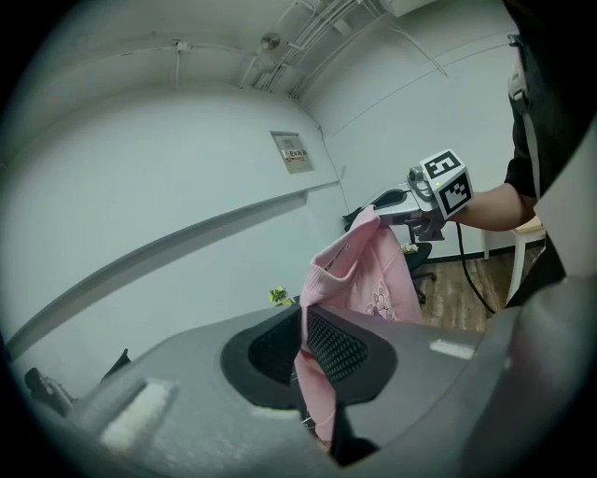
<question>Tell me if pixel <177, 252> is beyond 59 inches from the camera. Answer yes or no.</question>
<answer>No</answer>
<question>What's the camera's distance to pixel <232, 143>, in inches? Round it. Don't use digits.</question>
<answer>Forty inches</answer>
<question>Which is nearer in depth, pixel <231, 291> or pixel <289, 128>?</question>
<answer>Pixel <231, 291></answer>
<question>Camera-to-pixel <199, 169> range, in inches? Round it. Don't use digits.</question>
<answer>Thirty-three inches</answer>
